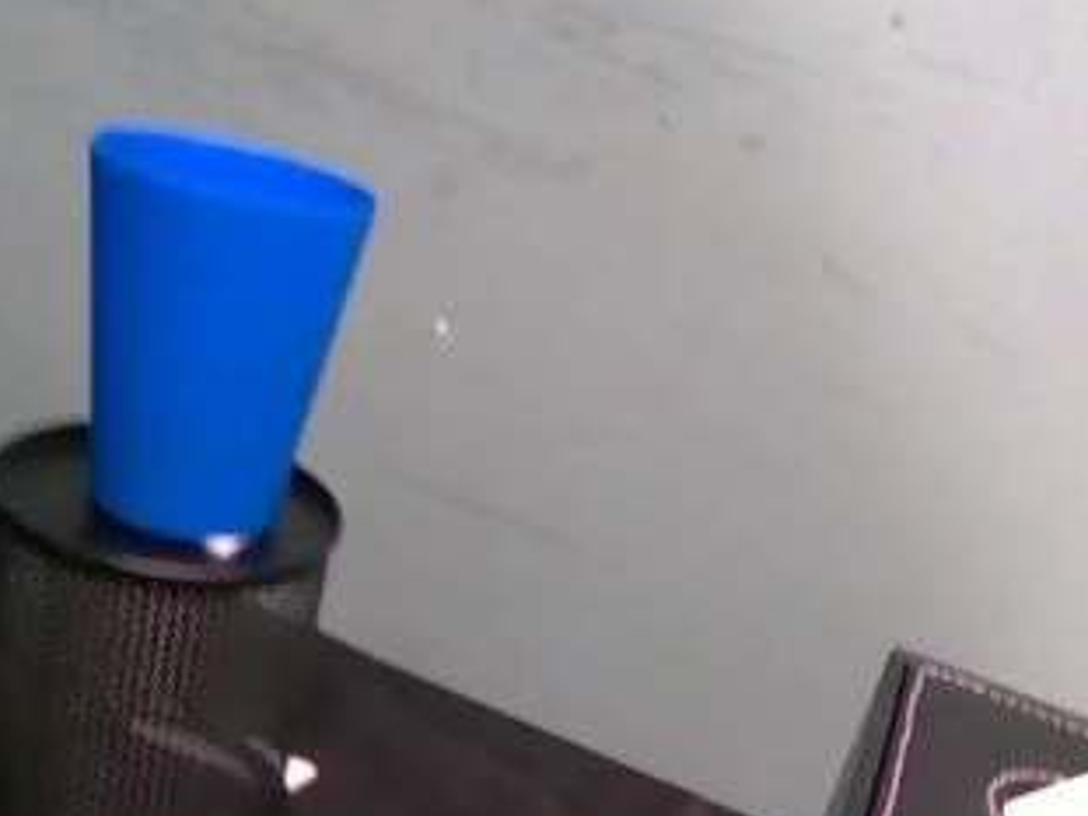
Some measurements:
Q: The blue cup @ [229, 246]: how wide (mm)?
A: 50 mm
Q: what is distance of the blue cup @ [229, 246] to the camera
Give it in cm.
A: 28.1 cm
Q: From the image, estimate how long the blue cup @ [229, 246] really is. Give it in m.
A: 0.094 m
